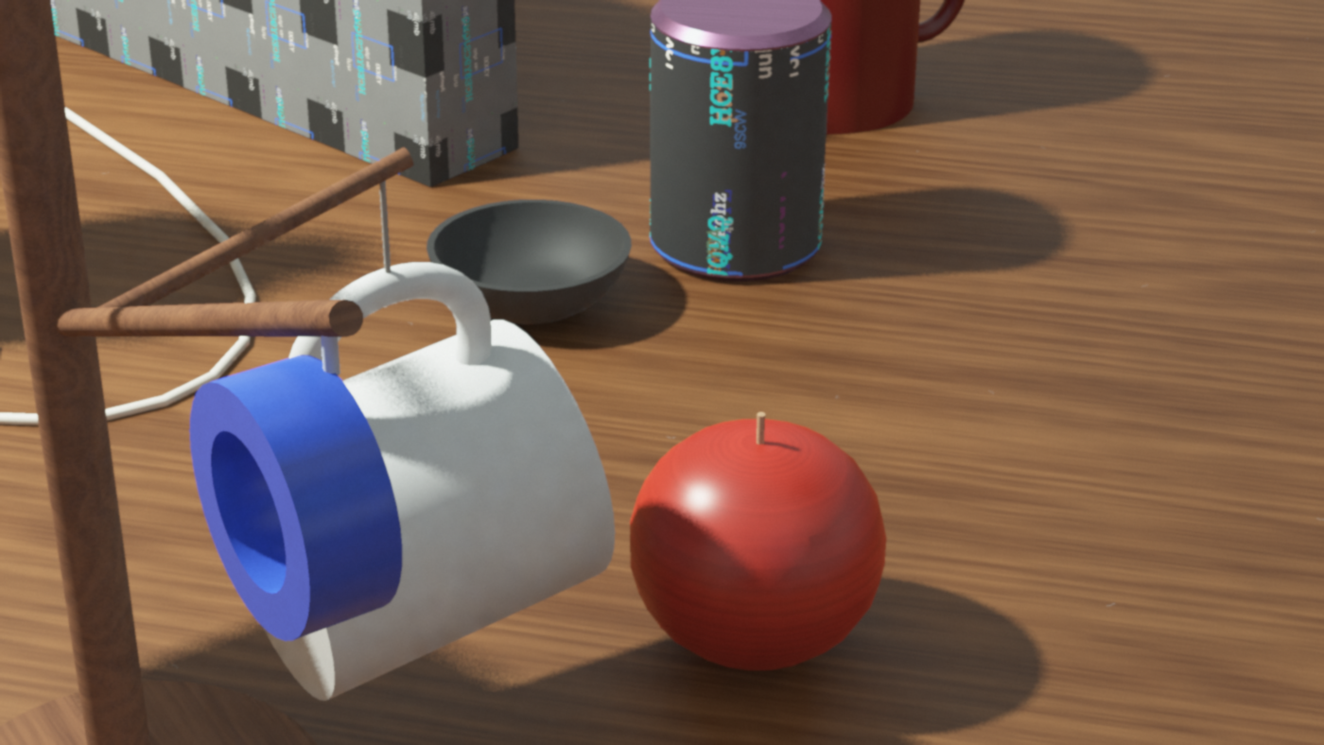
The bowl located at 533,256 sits 96.8 centimeters from the camera.
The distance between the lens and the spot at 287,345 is 91.5 centimeters.
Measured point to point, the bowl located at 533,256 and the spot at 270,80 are 20.2 centimeters apart.
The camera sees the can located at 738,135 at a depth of 92.7 centimeters.
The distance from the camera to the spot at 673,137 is 94.0 centimeters.
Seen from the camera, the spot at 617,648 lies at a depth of 74.2 centimeters.
